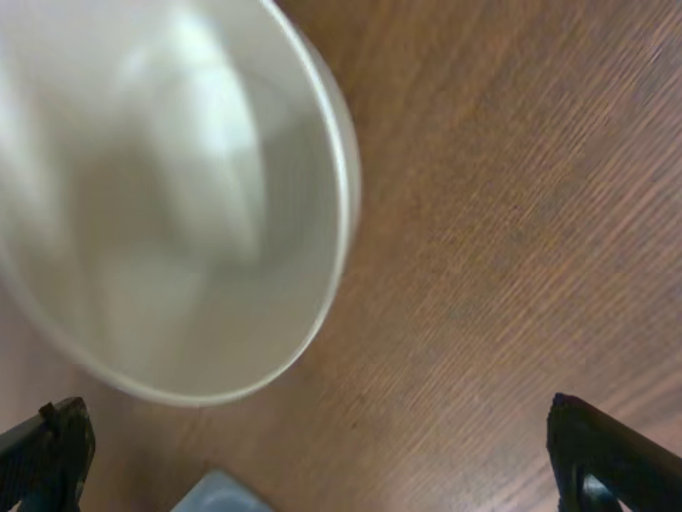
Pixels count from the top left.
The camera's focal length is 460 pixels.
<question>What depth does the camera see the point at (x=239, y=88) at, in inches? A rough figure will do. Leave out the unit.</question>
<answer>8</answer>
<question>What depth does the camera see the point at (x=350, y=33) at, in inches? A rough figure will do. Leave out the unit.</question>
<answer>7</answer>
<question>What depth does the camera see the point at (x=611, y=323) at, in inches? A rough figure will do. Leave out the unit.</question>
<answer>7</answer>
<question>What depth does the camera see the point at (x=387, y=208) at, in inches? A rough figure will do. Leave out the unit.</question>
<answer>8</answer>
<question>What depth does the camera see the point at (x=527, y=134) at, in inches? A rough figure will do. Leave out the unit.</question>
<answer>7</answer>
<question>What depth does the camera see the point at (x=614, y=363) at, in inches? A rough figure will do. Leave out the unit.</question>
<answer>7</answer>
